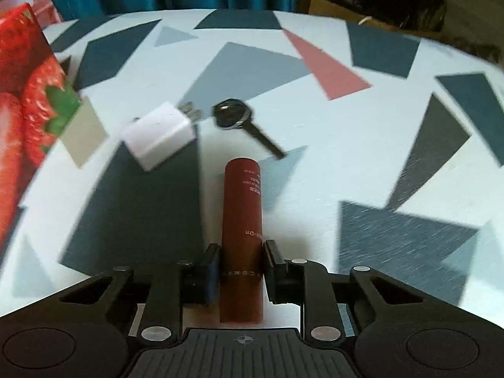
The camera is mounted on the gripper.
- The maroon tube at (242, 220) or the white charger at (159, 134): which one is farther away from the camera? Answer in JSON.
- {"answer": "white charger"}
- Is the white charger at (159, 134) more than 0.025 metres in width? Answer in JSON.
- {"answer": true}
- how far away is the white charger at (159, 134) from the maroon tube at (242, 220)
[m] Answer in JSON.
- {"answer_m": 0.103}
